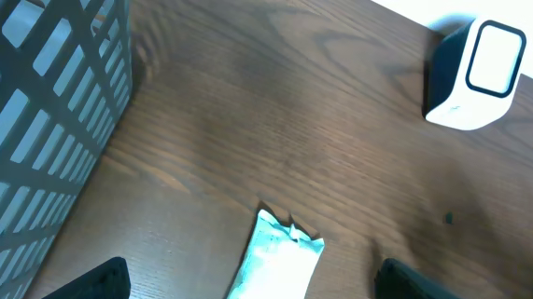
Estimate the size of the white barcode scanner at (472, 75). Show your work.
Real size: about 14.1 cm
Edge pixels: (459, 129), (487, 19)
Size in the image = sqrt((487 - 459)^2 + (129 - 19)^2) = 114 px
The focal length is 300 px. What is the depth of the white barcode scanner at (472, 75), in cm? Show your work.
Distance from the camera = focal length * real size / size in the image = 300 * 14.1 / 114 = 37.1 cm
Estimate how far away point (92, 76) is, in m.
0.179
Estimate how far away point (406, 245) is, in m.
0.385
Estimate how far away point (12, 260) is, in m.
0.184
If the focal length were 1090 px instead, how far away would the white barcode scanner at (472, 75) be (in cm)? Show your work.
Distance from the camera = focal length * real size / size in the image = 1090 * 14.1 / 114 = 134.8 cm
